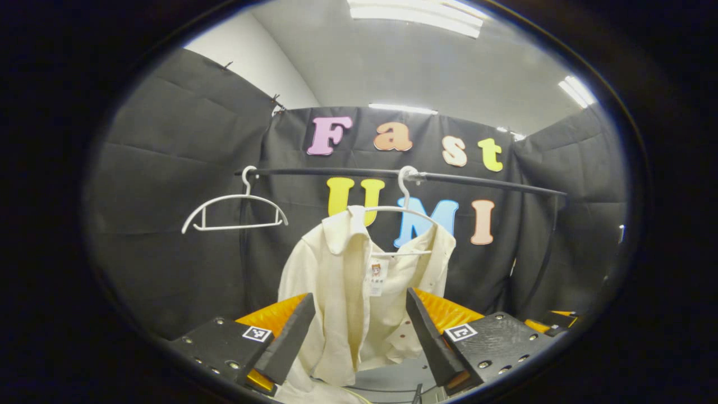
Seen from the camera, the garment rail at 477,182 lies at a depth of 34 cm.
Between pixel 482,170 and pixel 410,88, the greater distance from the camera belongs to pixel 410,88.
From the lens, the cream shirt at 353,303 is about 27 cm away.
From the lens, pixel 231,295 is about 80 cm away.
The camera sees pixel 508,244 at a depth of 89 cm.
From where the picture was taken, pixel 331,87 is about 206 cm away.
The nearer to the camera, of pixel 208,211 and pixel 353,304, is pixel 353,304.
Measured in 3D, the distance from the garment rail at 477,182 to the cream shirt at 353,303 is 38 cm.
